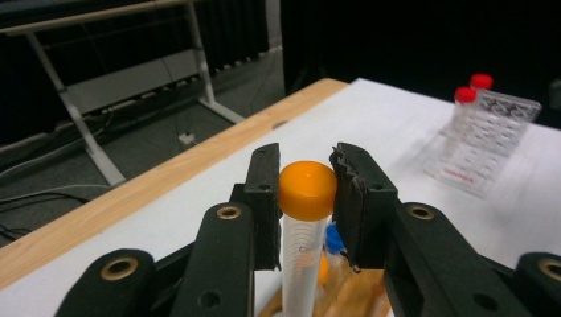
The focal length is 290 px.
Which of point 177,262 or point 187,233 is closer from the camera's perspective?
point 177,262

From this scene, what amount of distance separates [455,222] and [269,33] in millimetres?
2585

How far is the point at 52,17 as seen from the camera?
1144 mm

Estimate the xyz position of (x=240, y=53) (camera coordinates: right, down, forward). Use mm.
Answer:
(-336, -898, 2448)

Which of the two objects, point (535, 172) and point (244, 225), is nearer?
point (244, 225)

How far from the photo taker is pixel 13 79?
155.9cm

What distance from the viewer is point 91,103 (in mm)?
1490

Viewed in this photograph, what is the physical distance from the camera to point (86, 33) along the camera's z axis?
155.0cm

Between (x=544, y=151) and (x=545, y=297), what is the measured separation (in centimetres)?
52.5

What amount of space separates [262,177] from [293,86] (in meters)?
1.637

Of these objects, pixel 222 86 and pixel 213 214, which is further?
pixel 222 86

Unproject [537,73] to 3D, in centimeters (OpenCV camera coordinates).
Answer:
(74.6, -24.6, 82.1)

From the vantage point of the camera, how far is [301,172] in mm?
92

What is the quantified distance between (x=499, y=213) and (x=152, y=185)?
481 millimetres

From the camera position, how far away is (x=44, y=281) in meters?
0.307

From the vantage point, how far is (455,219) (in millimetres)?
344

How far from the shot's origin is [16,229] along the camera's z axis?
1192 mm

